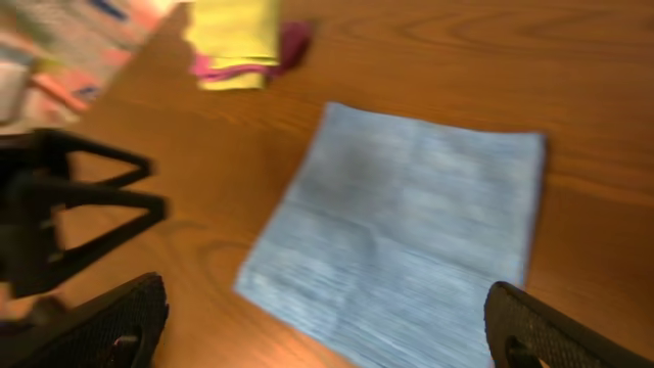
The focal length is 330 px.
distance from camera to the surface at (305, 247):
41.4 cm.
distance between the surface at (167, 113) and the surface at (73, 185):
53.3 cm.
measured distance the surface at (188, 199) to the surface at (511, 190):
45.6 cm.
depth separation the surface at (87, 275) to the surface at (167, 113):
13.9 cm.
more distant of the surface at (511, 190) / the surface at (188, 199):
The surface at (188, 199).
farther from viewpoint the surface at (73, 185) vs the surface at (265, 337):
The surface at (265, 337).
